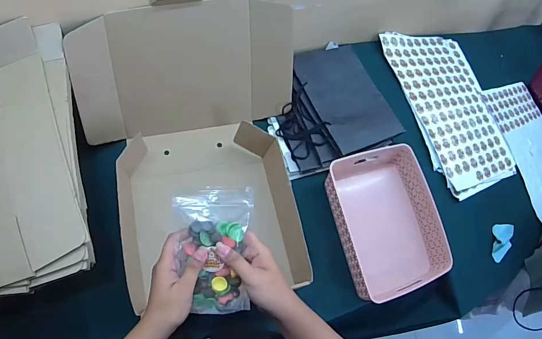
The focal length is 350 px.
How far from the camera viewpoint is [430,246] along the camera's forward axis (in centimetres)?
78.4

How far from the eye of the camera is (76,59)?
0.587 metres

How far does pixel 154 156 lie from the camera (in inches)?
30.09

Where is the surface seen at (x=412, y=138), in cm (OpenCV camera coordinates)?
(37.2, -7.0, 87.0)

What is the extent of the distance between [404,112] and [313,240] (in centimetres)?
43.0

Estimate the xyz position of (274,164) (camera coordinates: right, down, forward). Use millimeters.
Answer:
(7, -10, 758)

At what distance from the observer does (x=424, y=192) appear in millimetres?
787

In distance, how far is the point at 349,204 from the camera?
0.787 metres

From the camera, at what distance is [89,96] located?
0.638 m

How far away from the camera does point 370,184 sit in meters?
0.821

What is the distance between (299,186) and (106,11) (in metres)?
0.558

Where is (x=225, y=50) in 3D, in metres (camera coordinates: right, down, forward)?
(-0.094, -0.256, 0.729)

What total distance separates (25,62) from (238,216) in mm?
490

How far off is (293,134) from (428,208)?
0.376 m

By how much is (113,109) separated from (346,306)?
25.89 inches

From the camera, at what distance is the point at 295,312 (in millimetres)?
413

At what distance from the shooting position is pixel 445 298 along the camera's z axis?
0.716 meters

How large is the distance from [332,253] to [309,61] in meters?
0.493
